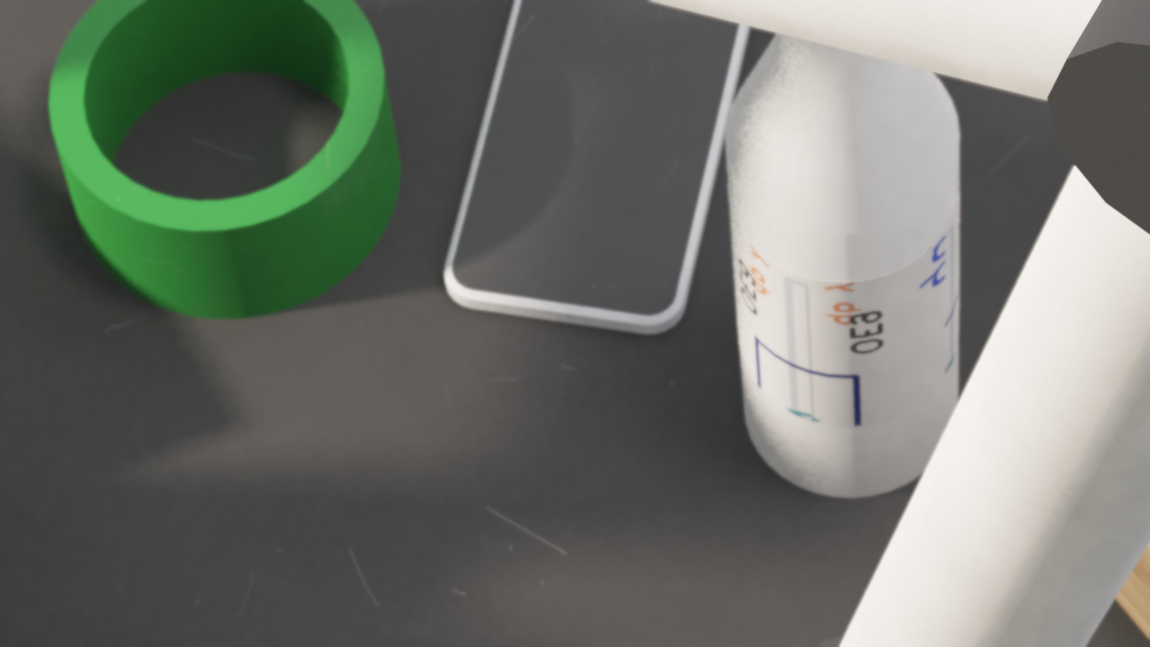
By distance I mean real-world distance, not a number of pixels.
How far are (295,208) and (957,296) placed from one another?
0.189 m

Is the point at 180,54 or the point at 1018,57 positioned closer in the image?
the point at 1018,57

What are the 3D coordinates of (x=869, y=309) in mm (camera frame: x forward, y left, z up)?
(1243, -77, 4)

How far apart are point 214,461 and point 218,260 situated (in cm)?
5.7

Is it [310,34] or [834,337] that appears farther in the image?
[310,34]

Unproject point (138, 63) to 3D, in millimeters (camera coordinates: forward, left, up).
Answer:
(1392, 127, 76)

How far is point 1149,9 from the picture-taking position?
77.2 centimetres

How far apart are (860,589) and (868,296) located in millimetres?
110

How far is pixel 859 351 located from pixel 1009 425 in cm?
33.8

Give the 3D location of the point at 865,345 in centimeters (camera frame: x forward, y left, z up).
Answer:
(125.8, -7.6, -0.6)

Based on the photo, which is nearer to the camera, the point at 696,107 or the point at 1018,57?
the point at 1018,57

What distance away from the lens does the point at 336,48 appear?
1.373 metres

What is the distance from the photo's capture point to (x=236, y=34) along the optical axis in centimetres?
139.9

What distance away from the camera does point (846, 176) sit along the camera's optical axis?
1.199m

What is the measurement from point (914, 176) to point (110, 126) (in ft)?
0.952

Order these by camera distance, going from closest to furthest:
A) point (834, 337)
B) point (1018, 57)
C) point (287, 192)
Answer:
point (1018, 57) < point (834, 337) < point (287, 192)

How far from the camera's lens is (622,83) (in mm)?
1395

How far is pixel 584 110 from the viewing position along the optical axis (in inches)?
54.78

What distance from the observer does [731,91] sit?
1.393 metres

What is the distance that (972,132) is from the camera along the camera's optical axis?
1.388 m

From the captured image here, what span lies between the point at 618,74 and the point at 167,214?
0.484ft

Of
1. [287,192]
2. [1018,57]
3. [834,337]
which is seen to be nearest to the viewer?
[1018,57]

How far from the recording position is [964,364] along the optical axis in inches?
53.08
